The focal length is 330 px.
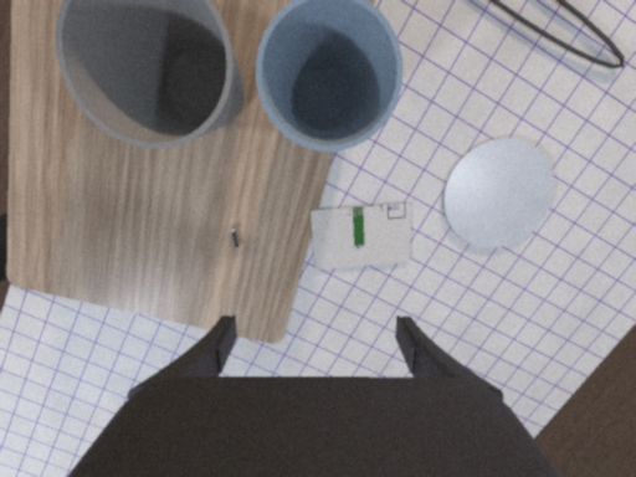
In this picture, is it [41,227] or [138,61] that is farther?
[41,227]

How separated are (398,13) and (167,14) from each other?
162 millimetres

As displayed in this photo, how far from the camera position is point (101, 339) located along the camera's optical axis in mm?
323

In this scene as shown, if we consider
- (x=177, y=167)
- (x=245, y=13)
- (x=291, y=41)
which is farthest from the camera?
(x=177, y=167)

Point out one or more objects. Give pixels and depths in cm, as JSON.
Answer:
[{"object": "cup", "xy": [329, 72], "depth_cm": 25.5}, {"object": "coaster", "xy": [498, 193], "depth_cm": 28.5}, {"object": "bolt", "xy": [234, 236], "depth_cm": 28.9}, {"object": "card", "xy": [360, 235], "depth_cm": 29.4}]

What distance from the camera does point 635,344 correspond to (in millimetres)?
1138

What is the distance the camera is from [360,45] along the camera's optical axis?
0.196 meters

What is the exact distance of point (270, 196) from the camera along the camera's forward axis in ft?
0.934

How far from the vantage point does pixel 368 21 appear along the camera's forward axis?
16.9 centimetres

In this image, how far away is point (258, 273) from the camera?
304mm

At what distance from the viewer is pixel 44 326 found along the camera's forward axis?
0.318m

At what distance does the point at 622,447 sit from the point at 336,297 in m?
1.652

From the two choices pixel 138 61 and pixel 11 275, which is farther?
pixel 11 275

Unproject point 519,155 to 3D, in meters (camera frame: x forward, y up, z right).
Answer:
(0.276, 0.068, 0.167)

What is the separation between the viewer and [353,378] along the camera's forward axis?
8.1cm

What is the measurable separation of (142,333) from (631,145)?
465 millimetres

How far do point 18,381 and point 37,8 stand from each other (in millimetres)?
339

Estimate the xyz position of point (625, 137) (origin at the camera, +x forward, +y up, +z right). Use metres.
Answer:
(0.277, 0.084, 0.255)
